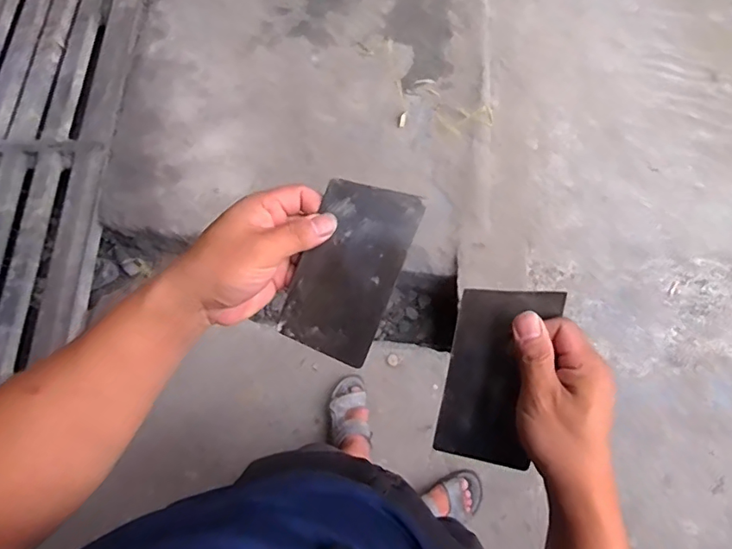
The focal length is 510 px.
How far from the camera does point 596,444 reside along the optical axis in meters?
0.317

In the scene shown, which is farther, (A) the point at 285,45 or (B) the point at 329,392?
(A) the point at 285,45

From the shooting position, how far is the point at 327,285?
0.386 m

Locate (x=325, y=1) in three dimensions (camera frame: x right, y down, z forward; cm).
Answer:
(-14.0, -96.7, 175.2)

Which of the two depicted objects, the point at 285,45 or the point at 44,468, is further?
the point at 285,45

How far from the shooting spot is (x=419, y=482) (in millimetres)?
1323

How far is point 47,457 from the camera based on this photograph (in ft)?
1.126

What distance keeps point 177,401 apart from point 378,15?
1410 mm

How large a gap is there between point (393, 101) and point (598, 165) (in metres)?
0.678

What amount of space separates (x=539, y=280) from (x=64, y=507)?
1.248m

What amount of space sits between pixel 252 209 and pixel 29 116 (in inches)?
75.63

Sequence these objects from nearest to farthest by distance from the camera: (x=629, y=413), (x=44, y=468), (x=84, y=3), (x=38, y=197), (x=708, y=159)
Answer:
(x=44, y=468), (x=629, y=413), (x=708, y=159), (x=38, y=197), (x=84, y=3)

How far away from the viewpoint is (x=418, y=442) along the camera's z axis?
1.363 m

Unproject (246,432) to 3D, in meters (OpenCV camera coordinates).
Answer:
(-0.334, 0.443, 1.485)

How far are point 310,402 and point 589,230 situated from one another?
0.928 meters

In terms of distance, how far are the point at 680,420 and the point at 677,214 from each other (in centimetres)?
59.3

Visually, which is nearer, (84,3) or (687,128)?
(687,128)

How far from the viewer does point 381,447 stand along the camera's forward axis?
1.380 meters

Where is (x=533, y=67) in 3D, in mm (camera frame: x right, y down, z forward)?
(547, -676, 1589)

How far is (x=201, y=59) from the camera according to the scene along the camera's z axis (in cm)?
177.8

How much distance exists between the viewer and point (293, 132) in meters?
1.733

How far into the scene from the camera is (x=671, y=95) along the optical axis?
157.0 cm

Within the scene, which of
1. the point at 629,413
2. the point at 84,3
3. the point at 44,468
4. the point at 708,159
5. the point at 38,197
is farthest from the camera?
the point at 84,3
